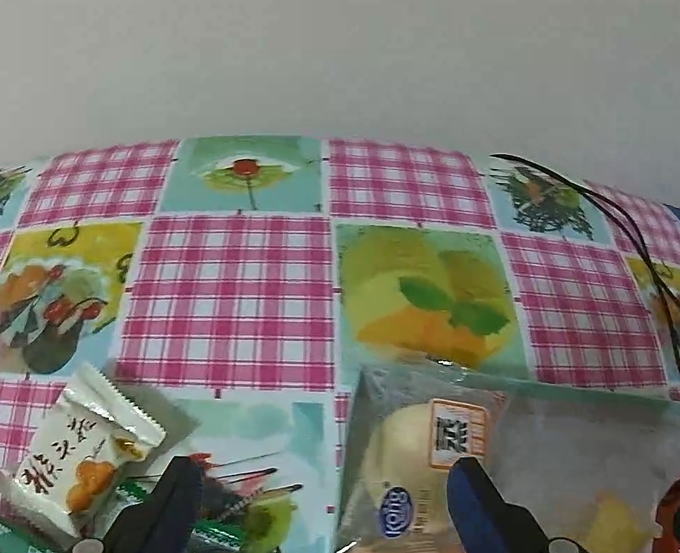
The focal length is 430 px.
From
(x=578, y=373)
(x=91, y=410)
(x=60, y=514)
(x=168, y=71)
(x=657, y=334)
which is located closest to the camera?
(x=60, y=514)

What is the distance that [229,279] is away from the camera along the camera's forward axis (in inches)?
10.07

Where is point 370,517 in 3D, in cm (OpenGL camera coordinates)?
(1.2, -9.0, -14.5)

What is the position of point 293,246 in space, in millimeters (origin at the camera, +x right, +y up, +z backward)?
(-30, 19, -276)

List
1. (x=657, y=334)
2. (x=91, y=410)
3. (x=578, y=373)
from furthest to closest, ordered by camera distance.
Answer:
(x=657, y=334)
(x=578, y=373)
(x=91, y=410)

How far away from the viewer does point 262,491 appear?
7.36 inches

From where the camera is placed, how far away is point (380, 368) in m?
0.20

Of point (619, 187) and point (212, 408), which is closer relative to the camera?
point (212, 408)

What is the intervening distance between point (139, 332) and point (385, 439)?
154 millimetres

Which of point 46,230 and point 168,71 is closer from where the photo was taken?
point 46,230

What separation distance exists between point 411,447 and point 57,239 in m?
0.28

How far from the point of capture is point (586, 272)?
294 mm

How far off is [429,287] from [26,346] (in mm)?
257

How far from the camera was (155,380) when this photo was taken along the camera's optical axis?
0.704 ft

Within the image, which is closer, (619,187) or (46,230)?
(46,230)

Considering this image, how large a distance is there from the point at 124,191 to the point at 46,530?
240 millimetres

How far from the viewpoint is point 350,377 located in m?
0.23

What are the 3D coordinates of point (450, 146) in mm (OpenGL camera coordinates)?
(98, 118, -366)

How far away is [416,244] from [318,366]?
11.1 centimetres

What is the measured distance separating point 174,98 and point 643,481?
1.438 ft

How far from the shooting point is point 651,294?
29.3cm

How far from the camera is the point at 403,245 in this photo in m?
0.28

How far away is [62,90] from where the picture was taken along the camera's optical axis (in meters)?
0.29
